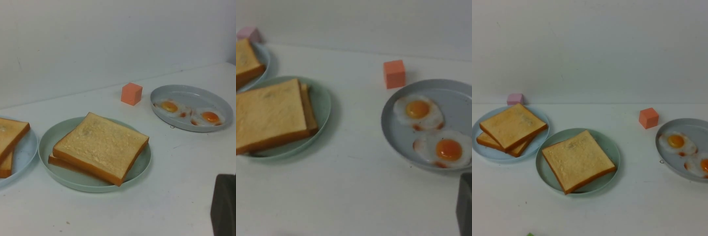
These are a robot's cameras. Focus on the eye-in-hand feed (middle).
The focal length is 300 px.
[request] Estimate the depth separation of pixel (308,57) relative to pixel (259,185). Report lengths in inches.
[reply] 7.9
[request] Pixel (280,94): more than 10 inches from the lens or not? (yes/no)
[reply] Yes.
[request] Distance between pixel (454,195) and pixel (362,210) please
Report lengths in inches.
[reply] 4.9
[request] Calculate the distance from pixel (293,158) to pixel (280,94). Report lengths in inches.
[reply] 4.4
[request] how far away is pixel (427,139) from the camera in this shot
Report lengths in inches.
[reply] 17.9
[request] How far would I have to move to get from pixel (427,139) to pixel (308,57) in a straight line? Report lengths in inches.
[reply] 13.0
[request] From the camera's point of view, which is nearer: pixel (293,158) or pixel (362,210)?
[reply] pixel (362,210)
